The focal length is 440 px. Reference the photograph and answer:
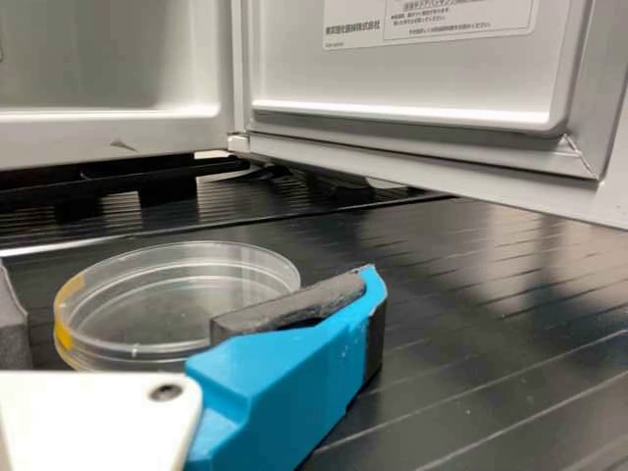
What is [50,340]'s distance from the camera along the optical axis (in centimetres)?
17.5

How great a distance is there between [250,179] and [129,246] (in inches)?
8.86

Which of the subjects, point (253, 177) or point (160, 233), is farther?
point (253, 177)

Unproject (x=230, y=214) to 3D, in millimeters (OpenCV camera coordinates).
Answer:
(-64, -14, 351)

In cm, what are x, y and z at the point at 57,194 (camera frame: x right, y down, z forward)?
(-17.8, -2.6, 31.3)

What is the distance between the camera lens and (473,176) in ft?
0.80

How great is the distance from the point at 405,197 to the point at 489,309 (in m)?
0.22

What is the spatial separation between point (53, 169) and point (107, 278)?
177 mm

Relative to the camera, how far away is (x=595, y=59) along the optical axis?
18.7cm

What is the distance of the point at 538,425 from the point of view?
0.432 feet

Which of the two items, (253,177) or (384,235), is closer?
(384,235)

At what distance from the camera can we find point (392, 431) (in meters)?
0.13

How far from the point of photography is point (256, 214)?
1.156 ft

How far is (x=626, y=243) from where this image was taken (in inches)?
11.39

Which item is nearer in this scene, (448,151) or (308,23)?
(448,151)

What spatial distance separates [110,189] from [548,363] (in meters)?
0.31

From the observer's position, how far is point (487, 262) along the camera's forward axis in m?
0.26

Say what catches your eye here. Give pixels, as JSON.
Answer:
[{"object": "clear round petri dish", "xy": [168, 299]}]
